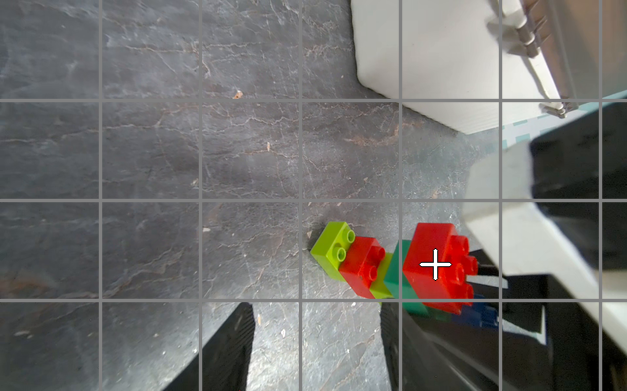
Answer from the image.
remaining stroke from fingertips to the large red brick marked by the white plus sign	0.7 in
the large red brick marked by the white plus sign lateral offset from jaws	right: 2.3 in
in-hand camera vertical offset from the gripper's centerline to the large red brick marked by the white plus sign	up: 0.4 in
